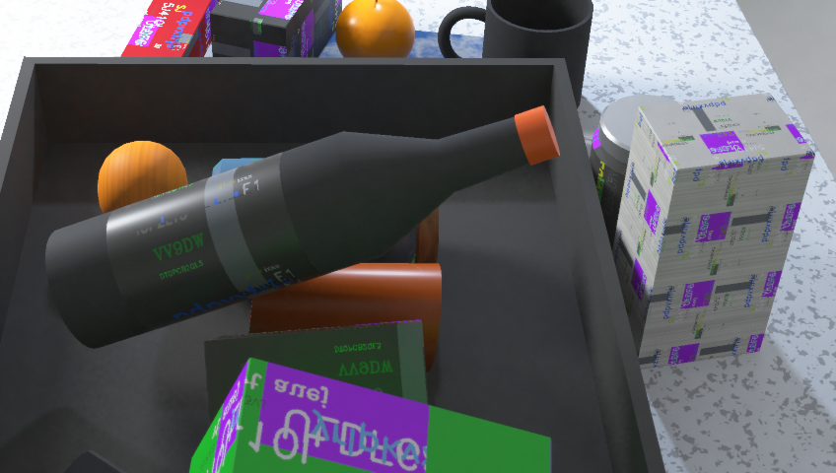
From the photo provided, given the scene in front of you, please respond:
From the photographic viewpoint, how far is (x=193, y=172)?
1.05 m

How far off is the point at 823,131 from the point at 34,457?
2051 mm

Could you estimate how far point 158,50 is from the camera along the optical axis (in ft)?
3.64

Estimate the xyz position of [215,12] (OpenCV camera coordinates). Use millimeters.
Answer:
(-156, -173, 1084)

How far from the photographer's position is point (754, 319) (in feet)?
2.99

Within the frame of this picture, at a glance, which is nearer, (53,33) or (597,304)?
(597,304)

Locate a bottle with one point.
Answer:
[270,225]

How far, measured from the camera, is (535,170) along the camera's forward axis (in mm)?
1068

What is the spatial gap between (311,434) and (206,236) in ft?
0.69

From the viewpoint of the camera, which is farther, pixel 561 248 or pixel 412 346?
pixel 561 248

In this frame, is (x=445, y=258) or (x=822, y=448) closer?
(x=822, y=448)

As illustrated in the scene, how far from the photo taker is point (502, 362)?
35.92 inches

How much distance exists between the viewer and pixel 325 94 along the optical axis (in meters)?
1.05

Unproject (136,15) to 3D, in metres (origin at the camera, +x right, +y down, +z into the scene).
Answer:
(-0.244, -0.192, 1.216)

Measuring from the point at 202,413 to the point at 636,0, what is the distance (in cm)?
61.2

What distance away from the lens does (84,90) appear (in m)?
1.04

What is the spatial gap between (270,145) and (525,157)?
0.34m

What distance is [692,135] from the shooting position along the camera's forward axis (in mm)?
833
